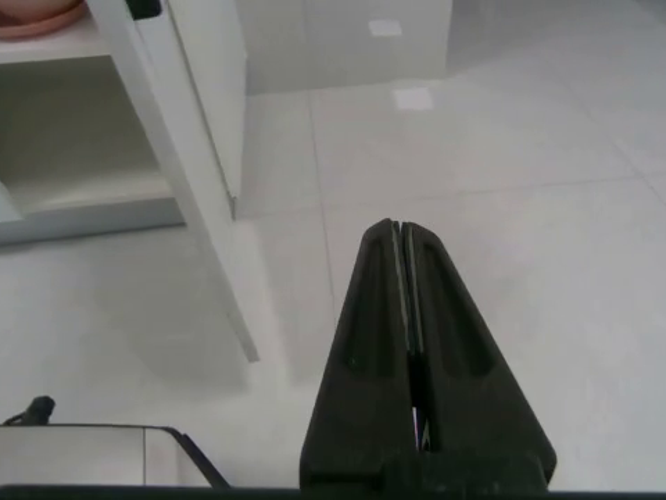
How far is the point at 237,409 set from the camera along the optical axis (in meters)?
0.73

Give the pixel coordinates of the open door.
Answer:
[188,153]

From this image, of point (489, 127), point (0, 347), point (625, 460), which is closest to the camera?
point (625, 460)

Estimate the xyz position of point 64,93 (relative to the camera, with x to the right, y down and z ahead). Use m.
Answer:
(-0.624, -0.365, 1.101)

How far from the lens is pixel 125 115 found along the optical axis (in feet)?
3.35

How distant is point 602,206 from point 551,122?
30.7 cm

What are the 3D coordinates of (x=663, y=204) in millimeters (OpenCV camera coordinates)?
(734, -100, 950)

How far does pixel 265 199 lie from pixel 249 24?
1.625 feet

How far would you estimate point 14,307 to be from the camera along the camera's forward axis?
0.88 meters

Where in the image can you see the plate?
(18,14)

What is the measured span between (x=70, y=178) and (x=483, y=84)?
1.07m

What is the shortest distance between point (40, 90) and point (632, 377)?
1382 millimetres

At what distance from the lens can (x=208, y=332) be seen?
0.82 metres

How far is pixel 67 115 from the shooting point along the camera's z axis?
104.2cm

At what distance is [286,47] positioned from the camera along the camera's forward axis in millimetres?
1232

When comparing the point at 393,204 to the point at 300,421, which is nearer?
the point at 300,421

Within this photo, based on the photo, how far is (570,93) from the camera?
4.030ft

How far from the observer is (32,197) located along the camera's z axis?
87.8cm
